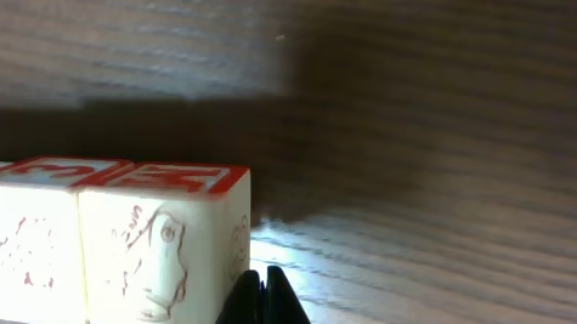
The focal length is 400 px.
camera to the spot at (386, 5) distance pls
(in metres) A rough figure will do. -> Around 0.10 m.
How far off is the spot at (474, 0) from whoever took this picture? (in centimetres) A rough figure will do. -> Around 10 cm.
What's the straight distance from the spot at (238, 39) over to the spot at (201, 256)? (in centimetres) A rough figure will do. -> Around 5 cm.
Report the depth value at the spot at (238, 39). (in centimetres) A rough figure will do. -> Around 10 cm.
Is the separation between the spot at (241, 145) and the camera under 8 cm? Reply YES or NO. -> NO.
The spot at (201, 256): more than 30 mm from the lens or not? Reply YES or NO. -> YES.
